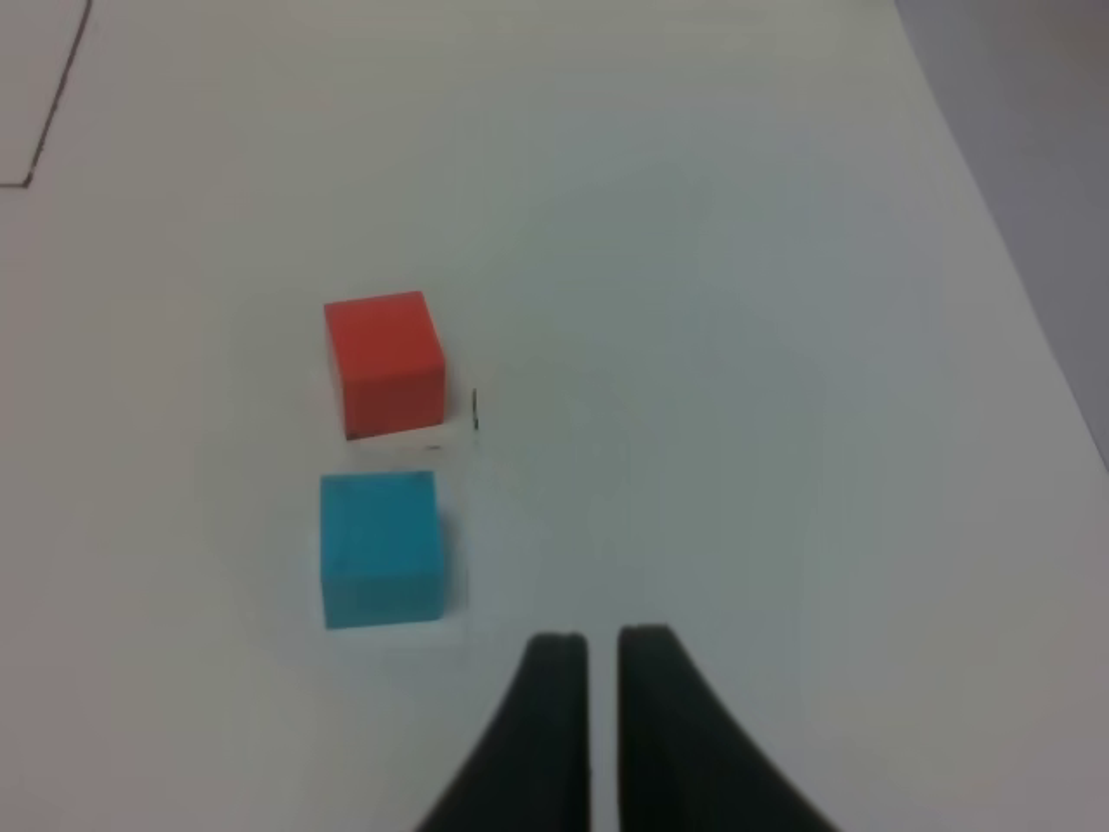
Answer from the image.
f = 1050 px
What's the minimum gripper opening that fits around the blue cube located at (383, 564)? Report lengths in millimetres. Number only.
40
